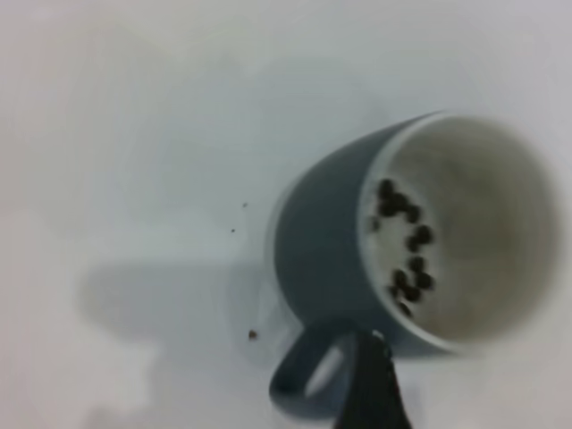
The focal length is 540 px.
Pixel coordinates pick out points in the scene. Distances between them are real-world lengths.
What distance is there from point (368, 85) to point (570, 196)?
0.130 meters

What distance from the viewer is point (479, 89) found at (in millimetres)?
291

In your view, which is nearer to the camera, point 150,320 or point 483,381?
point 150,320

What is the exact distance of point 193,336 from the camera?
23.8 cm

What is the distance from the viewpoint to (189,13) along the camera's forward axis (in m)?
0.253

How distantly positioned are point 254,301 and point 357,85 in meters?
0.119

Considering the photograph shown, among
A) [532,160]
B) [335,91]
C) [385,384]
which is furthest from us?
[335,91]

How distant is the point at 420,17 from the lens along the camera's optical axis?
0.288m

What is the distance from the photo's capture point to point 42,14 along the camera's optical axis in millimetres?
235

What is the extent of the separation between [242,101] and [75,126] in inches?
2.93

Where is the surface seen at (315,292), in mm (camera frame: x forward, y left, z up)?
(212, -13, -29)

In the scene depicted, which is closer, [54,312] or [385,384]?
[385,384]

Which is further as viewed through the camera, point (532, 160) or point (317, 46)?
point (317, 46)

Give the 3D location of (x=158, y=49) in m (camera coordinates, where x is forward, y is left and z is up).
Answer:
(0.247, 0.055, 0.077)

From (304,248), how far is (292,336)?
5.6cm

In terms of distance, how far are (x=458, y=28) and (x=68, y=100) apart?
7.92 inches

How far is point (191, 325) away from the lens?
23.8 cm

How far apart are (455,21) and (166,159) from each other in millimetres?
171

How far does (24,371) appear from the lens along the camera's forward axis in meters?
0.218

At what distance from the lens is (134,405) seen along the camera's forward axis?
0.229 meters

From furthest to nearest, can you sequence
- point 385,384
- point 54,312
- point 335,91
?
point 335,91, point 54,312, point 385,384

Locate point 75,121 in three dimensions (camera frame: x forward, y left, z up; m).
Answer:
(0.233, 0.087, 0.041)

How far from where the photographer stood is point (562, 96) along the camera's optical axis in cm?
30.8
